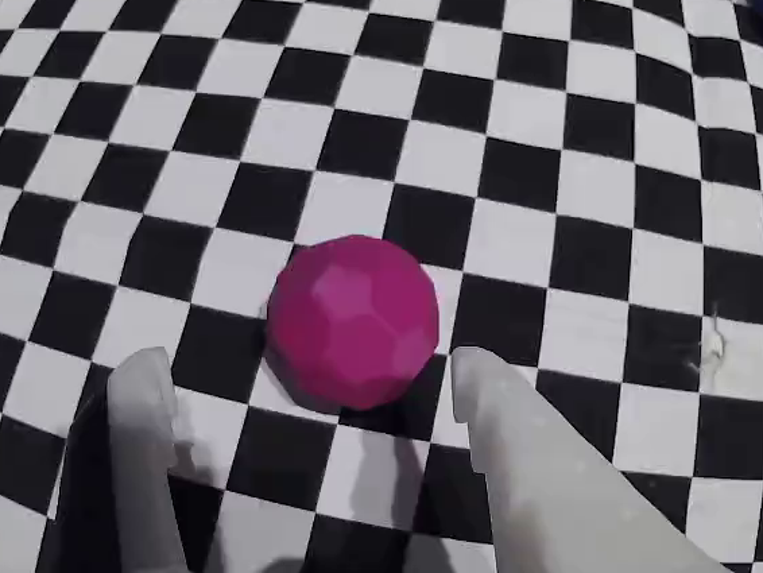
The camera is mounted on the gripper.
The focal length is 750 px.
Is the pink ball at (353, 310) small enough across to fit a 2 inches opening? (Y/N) Y.
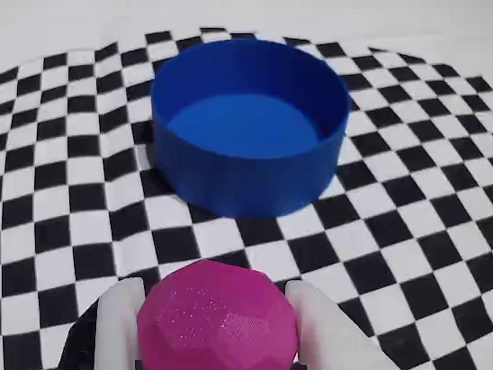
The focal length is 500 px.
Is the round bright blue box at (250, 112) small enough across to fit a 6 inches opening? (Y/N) Y.
